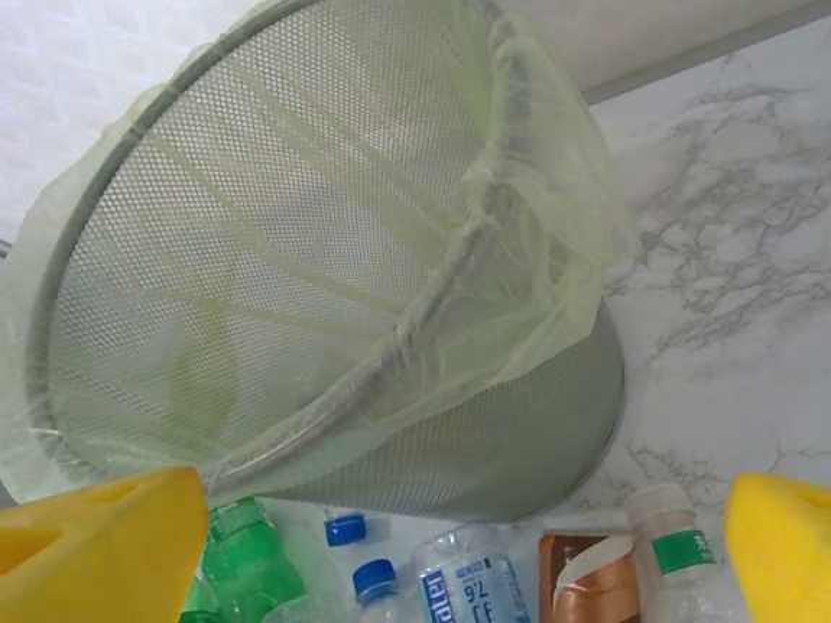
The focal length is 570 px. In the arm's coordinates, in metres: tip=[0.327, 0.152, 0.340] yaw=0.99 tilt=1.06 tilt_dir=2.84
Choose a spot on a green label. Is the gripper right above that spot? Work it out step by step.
Green label: at (682, 550)
Where the gripper would land: (695, 599)
Error right in the image ≈ -0.001 m
Error up in the image ≈ 0.024 m
Image right, in the arm's axes = (cos(yaw), sin(yaw)) = (cos(0.99), sin(0.99)) = (0.549, 0.836)
Image up, in the arm's axes = (-sin(yaw), cos(yaw)) = (-0.836, 0.549)
Move = error right × image right + error up × image up = -0.001 × (0.549, 0.836) + 0.024 × (-0.836, 0.549) = (-0.021, 0.012) m
New position = tip + move = (0.327, 0.152) + (-0.021, 0.012) = (0.306, 0.164) m
Length of the move = √((-0.021)² + 0.012²) = 0.024 m
Lined up (within 0.02 m)? 0.024 ≥ 0.02, so no
